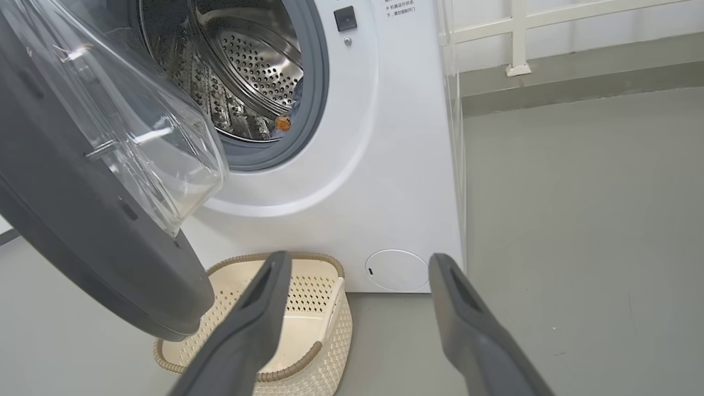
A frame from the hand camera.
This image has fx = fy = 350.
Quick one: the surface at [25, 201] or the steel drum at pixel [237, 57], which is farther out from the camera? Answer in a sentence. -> In terms of distance to the camera, between the steel drum at pixel [237, 57] and the surface at [25, 201] the larger belongs to the steel drum at pixel [237, 57].
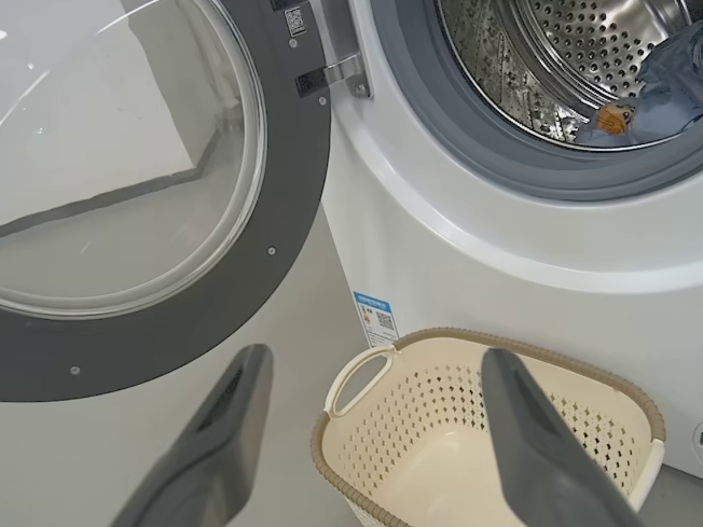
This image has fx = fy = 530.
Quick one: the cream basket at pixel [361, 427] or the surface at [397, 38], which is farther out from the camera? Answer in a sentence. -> In terms of distance to the camera, between the surface at [397, 38] and the cream basket at pixel [361, 427] the larger belongs to the cream basket at pixel [361, 427].
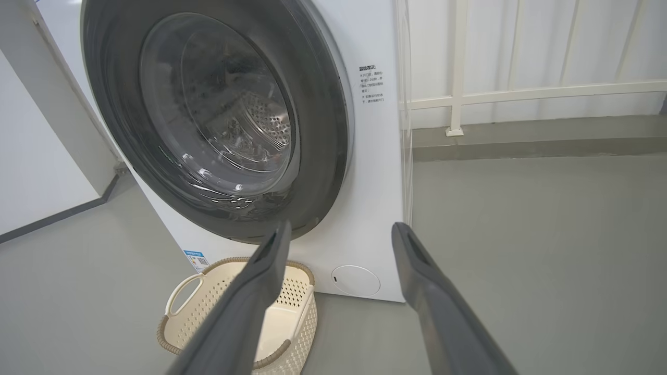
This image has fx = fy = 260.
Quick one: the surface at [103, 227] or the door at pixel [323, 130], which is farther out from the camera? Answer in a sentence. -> In terms of distance to the camera, between the door at pixel [323, 130] and the surface at [103, 227] the larger belongs to the surface at [103, 227].
